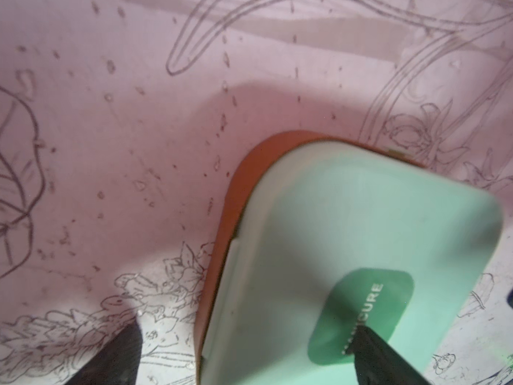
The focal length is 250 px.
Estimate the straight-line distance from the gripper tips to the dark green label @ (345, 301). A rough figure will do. Estimated at 4 centimetres.
